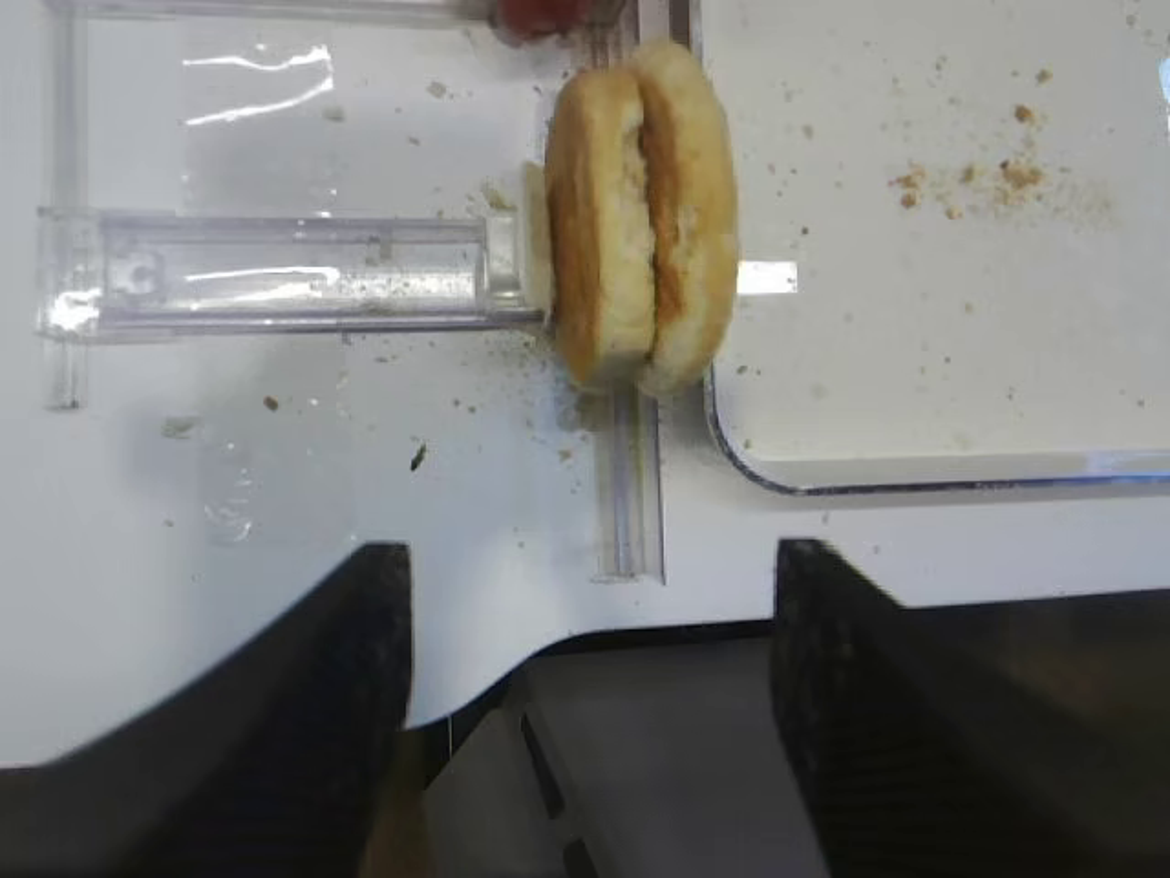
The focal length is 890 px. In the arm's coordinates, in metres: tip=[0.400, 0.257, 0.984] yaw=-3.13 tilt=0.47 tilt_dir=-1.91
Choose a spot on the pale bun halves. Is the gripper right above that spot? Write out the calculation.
Pale bun halves: at (638, 214)
Going straight down, the gripper lands at: (494, 518)
Error right in the picture ~ 0.029 m
Error up in the picture ~ 0.079 m
Picture right, in the arm's axes = (cos(yaw), sin(yaw)) = (cos(-3.13), sin(-3.13)) = (-1.000, -0.012)
Picture up, in the arm's axes = (-sin(yaw), cos(yaw)) = (0.012, -1.000)
Move = error right * picture right + error up * picture up = 0.029 * (-1.000, -0.012) + 0.079 * (0.012, -1.000) = (-0.028, -0.079) m
New position = tip + move = (0.400, 0.257) + (-0.028, -0.079) = (0.372, 0.178) m
Distance to move = sqrt((-0.028)**2 + (-0.079)**2) = 0.084 m
Lined up (within 0.02 m)? 0.084 >= 0.02, so no
